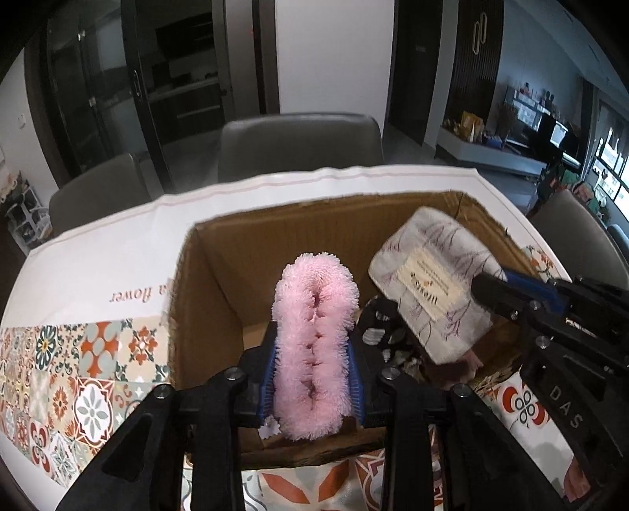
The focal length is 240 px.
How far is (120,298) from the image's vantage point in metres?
0.282

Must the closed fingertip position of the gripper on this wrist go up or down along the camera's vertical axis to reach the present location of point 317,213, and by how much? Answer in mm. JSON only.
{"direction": "up", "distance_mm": 72}

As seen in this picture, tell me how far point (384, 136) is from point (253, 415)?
3.071m

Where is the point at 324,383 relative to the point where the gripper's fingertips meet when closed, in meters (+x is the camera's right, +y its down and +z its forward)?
(0.005, 0.008, -0.048)

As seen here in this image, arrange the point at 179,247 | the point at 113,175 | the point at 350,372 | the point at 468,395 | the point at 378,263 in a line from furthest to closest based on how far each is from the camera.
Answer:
the point at 113,175
the point at 179,247
the point at 378,263
the point at 350,372
the point at 468,395

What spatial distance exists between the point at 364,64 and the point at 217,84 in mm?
2221

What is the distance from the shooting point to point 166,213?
40.8 centimetres

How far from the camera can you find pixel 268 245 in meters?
0.176

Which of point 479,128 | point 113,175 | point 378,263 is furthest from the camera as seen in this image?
point 479,128

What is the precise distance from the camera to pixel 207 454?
0.040m

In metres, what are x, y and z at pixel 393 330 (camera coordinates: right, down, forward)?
(0.067, 0.051, 0.185)

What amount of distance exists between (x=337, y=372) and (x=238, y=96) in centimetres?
147.0

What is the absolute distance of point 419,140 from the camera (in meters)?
2.394

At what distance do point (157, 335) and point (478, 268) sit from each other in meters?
0.332

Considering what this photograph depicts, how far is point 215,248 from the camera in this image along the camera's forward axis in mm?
166

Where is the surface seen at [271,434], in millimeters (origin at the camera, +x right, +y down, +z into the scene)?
(-36, 150, 177)

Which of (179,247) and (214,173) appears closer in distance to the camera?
(179,247)

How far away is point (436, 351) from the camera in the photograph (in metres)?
0.134

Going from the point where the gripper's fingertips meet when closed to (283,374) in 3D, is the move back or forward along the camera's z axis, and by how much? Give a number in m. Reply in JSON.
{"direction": "back", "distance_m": 0.046}

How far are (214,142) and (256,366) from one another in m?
2.926

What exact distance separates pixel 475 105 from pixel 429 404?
2.932 metres

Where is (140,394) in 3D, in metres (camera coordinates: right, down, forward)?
(-0.199, 0.148, 0.199)

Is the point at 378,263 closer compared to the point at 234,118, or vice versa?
the point at 378,263

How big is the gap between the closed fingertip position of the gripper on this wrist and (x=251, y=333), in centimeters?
14.1

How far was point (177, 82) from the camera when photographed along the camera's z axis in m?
2.139

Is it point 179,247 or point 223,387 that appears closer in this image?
point 223,387

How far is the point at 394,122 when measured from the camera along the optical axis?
283.2cm
